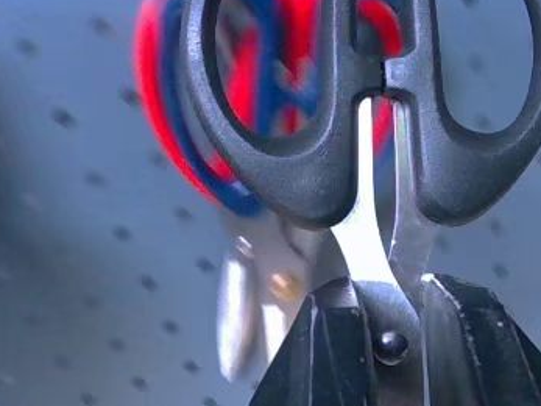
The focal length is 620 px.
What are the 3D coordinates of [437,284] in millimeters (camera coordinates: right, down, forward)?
(26, 13, 93)

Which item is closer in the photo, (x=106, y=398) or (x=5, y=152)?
(x=5, y=152)

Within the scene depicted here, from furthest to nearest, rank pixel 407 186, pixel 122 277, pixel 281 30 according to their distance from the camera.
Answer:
pixel 122 277
pixel 281 30
pixel 407 186

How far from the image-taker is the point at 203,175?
0.206m

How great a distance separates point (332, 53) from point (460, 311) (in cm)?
4.6

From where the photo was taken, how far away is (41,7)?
20.6 centimetres

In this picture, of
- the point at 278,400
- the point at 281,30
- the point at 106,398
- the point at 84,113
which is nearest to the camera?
the point at 278,400

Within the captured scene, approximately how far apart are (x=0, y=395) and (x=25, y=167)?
114 mm

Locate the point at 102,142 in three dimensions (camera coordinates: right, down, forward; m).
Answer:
(-0.058, -0.021, 0.226)

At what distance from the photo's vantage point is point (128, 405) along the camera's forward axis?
0.287 m

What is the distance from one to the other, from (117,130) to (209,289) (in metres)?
0.075

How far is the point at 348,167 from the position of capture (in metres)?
0.096

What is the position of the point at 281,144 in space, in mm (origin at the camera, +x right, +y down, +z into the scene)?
(2, -9, 98)

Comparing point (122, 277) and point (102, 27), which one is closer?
point (102, 27)

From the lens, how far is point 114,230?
24.2 cm

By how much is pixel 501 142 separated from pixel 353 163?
0.024 m

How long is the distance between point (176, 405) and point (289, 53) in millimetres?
177

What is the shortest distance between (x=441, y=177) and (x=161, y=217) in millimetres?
162

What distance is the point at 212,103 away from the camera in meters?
0.098

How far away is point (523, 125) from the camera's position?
98mm

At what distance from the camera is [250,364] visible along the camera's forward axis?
273mm

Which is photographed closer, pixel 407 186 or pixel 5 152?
pixel 407 186

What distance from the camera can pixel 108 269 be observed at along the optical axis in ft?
0.822
